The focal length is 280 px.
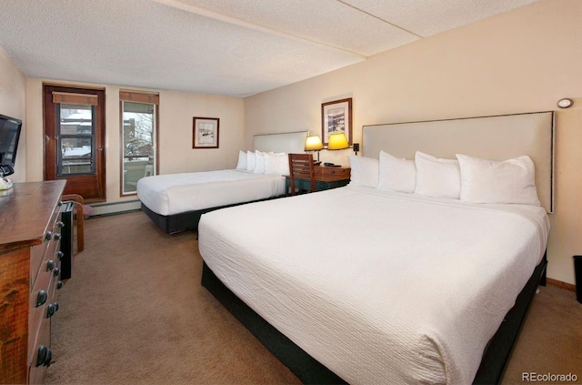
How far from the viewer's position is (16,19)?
2.59 meters

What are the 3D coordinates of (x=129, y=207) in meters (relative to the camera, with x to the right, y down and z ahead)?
(-3.17, 0.29, 5.52)

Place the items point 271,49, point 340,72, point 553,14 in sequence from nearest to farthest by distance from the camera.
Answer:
1. point 553,14
2. point 271,49
3. point 340,72

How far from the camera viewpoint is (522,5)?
252 centimetres

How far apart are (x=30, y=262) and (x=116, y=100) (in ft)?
16.9

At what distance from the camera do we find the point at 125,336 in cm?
186

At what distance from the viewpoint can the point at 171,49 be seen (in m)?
3.38

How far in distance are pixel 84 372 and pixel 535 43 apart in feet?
13.6

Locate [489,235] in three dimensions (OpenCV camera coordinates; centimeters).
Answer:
(118, 25, 167)

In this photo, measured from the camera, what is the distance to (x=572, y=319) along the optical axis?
206 centimetres

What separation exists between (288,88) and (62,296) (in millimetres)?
4545

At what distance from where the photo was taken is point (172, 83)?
5070 millimetres

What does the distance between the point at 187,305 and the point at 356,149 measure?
116 inches

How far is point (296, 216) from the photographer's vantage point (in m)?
2.09

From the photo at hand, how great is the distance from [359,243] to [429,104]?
2504mm

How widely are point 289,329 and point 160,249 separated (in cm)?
267

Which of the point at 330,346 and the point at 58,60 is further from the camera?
the point at 58,60

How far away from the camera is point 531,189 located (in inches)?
95.0

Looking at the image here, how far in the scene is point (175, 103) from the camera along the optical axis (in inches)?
230

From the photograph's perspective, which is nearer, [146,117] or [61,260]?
[61,260]

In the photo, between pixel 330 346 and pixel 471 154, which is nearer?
pixel 330 346

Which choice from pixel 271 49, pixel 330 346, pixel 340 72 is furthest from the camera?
pixel 340 72

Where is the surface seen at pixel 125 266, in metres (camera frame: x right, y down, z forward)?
(-1.74, 0.78, 2.96)
